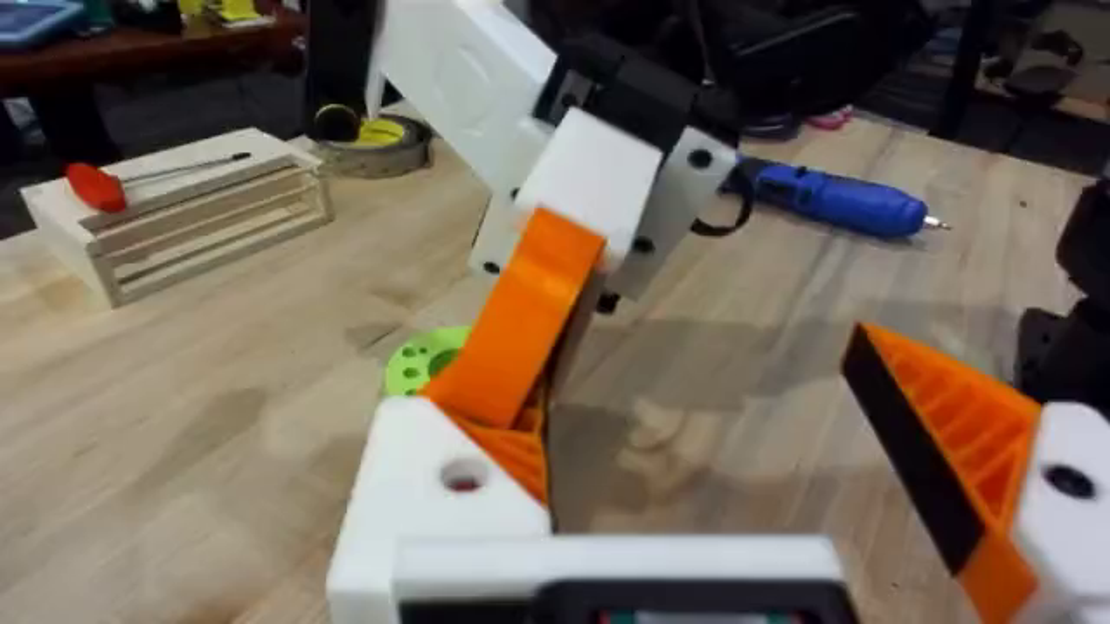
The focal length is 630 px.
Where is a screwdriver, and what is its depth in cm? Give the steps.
Pixel: (864, 207)
Edges: (837, 224), (848, 179)
Size in pixels = √((848 − 837)² + (224 − 179)²) = 46 px
Actual size ≈ 4.3 cm
Distance = focal length × actual size / size in pixels = 630 × 4.3 / 46 = 58.9 cm
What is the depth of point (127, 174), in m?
0.483
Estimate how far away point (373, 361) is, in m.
0.417
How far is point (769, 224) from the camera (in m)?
0.606
